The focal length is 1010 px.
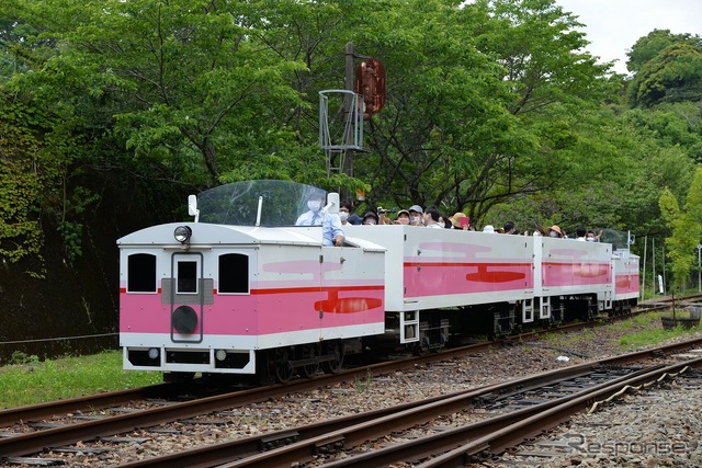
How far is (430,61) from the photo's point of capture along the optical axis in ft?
90.2

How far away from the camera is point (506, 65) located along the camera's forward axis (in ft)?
113

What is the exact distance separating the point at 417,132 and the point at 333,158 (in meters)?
5.17

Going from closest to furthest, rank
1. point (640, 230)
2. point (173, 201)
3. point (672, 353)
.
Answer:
point (672, 353)
point (173, 201)
point (640, 230)

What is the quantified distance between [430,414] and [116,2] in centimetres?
1163

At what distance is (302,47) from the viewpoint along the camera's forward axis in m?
24.6

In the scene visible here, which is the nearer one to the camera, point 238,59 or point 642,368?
point 642,368

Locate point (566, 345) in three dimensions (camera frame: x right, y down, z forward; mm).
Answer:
(4582, 2379, 21422)

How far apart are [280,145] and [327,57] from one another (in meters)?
4.59

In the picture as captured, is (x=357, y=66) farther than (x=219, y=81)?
Yes

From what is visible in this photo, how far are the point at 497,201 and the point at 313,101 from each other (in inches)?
533

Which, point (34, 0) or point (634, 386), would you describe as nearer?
point (634, 386)

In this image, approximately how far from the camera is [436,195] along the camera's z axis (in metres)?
34.7

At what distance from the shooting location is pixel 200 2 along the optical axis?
742 inches

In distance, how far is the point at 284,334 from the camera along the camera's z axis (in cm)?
1300

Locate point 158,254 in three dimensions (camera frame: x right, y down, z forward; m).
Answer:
(-2.46, 0.27, 12.88)

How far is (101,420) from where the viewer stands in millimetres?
9992

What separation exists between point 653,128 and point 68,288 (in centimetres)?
5876

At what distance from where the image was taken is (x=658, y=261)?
5597 centimetres

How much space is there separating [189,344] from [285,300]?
1357 millimetres

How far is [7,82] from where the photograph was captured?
20266mm

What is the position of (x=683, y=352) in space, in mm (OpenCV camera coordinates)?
(6236, 2219, 18875)

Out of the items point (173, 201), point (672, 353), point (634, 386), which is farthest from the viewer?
point (173, 201)
